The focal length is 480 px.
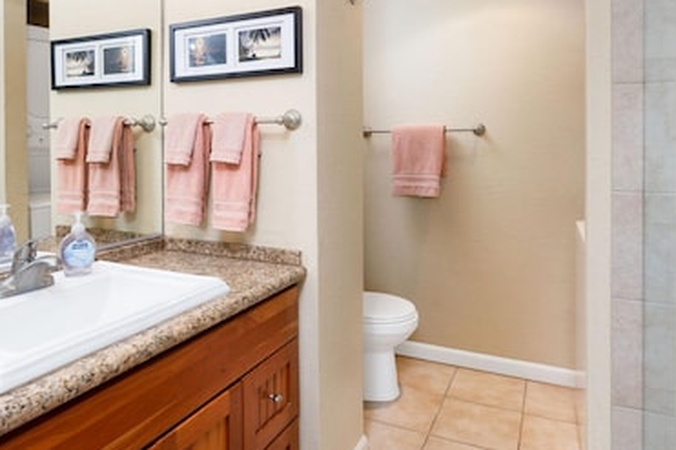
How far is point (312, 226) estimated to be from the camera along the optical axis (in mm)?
1529

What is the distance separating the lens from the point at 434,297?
276 cm

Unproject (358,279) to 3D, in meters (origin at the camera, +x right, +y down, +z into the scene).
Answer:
(0.07, 0.20, 1.89)

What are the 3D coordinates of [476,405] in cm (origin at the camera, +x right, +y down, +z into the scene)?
(63, 81, 239)

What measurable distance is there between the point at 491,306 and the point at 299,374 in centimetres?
139

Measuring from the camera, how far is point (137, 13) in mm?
1583

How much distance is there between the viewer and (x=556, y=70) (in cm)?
233

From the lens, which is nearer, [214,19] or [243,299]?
[243,299]

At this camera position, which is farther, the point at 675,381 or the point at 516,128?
the point at 516,128

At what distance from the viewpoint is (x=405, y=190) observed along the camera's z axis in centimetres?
258

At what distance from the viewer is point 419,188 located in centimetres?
255

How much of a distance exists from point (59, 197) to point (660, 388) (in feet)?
6.04

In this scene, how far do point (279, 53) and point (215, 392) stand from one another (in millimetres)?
960

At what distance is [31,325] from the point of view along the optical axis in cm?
115

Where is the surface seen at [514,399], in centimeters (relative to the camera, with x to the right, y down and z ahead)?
(82, 80, 245)

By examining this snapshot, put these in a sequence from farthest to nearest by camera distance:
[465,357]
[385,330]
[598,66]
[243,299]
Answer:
[465,357] → [385,330] → [598,66] → [243,299]

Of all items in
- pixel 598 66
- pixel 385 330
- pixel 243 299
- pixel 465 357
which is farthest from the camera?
pixel 465 357

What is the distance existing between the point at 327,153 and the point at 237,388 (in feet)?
2.40

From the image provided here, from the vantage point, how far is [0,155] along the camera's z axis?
127 centimetres

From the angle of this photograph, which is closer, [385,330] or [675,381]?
[675,381]

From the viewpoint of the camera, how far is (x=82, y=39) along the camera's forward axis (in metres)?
1.49

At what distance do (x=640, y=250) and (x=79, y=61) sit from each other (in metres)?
1.86

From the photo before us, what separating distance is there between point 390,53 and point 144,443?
2269mm
